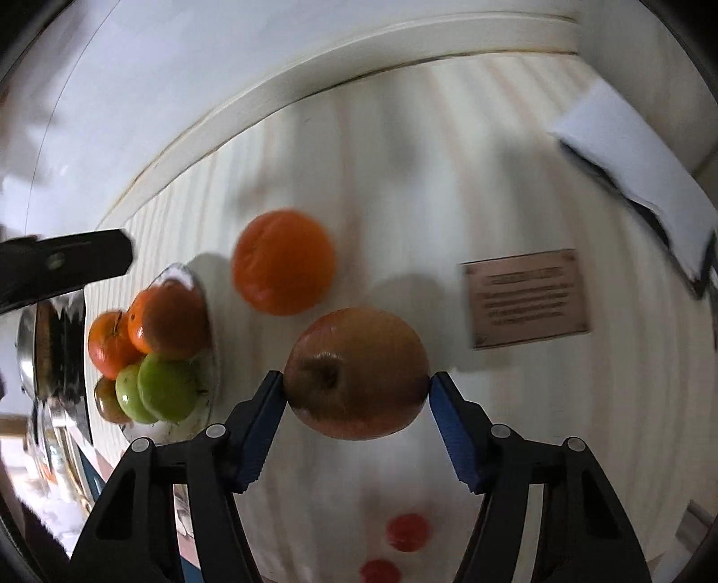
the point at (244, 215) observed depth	0.219 m
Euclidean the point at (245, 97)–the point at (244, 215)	0.134 m
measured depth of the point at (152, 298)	0.155 m
